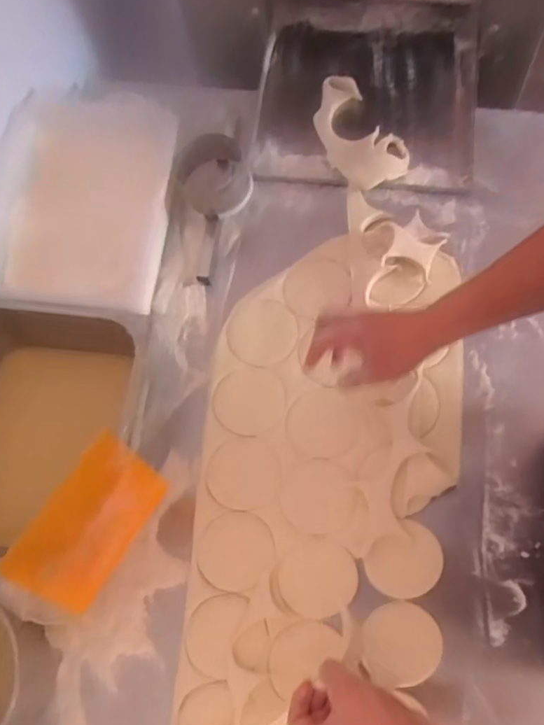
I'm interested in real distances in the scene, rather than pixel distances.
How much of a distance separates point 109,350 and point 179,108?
0.429 m

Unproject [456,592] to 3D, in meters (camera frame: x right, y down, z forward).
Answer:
(0.367, 0.460, 1.030)

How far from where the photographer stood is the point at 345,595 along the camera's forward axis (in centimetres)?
65.3

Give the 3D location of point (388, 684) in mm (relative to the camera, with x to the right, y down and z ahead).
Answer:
(130, 363, 576)

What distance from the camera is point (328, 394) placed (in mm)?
748

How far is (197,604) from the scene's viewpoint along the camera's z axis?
2.190ft

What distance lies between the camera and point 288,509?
2.322 ft

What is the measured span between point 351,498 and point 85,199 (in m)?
0.666

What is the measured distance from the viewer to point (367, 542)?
2.229 feet

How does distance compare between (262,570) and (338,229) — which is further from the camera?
(338,229)

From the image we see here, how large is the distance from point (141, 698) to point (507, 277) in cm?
61.9

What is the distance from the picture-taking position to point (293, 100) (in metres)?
1.051

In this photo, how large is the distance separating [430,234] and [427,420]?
27.9 centimetres

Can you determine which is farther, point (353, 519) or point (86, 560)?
point (353, 519)

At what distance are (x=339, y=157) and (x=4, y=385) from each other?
571mm

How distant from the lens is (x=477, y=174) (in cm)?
88.9

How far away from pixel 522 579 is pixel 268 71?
2.858ft

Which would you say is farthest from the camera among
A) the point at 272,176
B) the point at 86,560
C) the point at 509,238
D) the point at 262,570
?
the point at 272,176

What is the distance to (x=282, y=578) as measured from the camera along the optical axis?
67.3 centimetres

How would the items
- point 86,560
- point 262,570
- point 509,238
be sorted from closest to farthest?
point 86,560 → point 262,570 → point 509,238

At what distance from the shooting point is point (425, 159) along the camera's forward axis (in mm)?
894

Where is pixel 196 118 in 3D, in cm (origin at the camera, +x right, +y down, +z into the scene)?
(-11.7, -38.9, 101.6)
